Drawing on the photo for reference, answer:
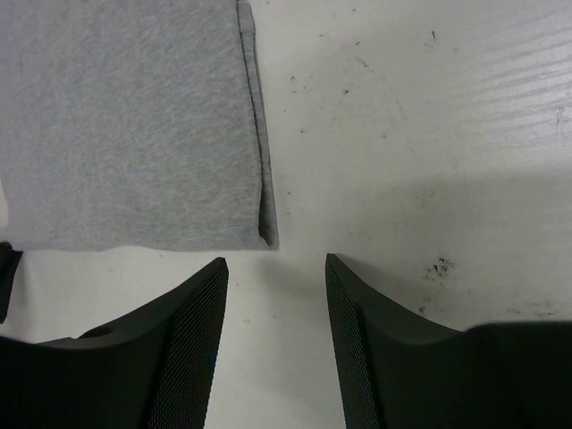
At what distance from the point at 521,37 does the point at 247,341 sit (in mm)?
174

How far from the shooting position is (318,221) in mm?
153

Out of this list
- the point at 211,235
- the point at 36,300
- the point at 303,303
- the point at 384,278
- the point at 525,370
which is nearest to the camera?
the point at 525,370

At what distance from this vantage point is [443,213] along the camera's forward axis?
12.2 cm

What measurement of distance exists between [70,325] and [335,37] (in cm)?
34.4

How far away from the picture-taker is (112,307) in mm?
275

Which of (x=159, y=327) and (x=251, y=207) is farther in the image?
(x=251, y=207)

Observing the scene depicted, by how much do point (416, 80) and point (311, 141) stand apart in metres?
0.048

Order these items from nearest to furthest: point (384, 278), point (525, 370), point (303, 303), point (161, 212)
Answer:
1. point (525, 370)
2. point (384, 278)
3. point (303, 303)
4. point (161, 212)

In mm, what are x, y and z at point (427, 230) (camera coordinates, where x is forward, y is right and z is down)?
(126, 50, 4)

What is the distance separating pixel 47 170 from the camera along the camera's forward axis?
0.315 metres

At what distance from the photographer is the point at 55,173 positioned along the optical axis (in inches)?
12.04

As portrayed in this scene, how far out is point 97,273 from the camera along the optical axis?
0.282m

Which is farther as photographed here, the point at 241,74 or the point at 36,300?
the point at 36,300

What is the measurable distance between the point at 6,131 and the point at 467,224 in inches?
17.44

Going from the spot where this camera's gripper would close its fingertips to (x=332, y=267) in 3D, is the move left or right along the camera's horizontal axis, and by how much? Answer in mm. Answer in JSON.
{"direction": "right", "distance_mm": 22}

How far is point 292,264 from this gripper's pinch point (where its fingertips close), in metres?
0.017

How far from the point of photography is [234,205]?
7.12 inches

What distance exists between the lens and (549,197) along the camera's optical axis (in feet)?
0.342

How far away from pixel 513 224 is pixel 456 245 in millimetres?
19

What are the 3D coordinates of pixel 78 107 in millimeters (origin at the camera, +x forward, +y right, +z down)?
(267, -161, -84)

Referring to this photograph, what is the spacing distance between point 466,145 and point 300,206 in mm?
71

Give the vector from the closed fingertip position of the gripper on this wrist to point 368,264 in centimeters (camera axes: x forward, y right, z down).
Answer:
(-0.8, 3.8, 0.0)

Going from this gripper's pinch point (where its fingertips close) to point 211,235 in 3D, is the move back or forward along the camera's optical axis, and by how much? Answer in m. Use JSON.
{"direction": "forward", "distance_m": 0.045}

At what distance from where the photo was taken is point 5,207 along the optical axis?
39.8 cm

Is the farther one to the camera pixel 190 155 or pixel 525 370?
pixel 190 155

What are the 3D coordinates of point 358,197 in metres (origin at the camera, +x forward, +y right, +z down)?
(0.140, 0.028, -0.008)
